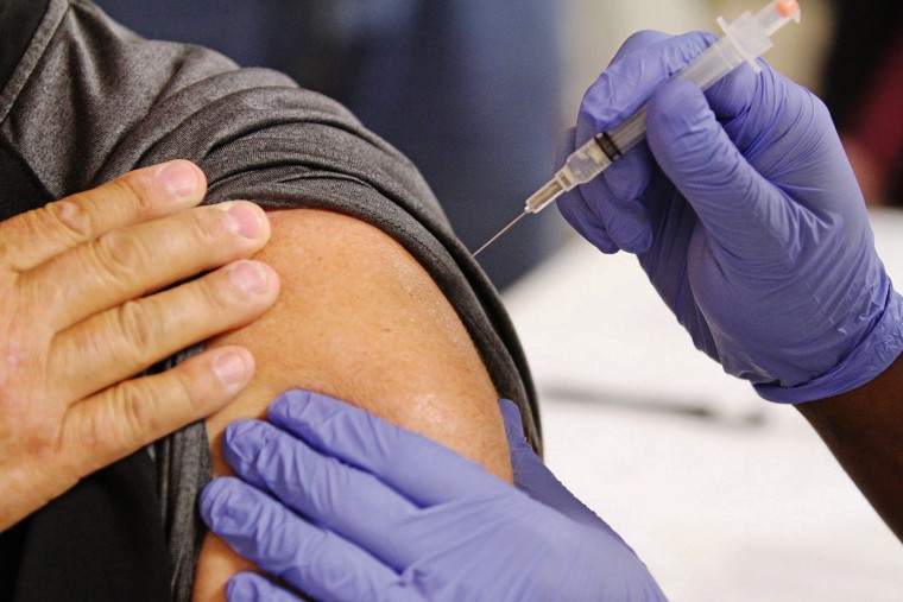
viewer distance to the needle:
44.7 cm
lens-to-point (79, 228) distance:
37.6 cm
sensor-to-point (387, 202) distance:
42.1 cm
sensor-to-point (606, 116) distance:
40.9 cm
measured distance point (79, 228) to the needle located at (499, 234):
14.9 cm
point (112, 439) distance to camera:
35.8 cm
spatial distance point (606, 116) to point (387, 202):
7.9 cm
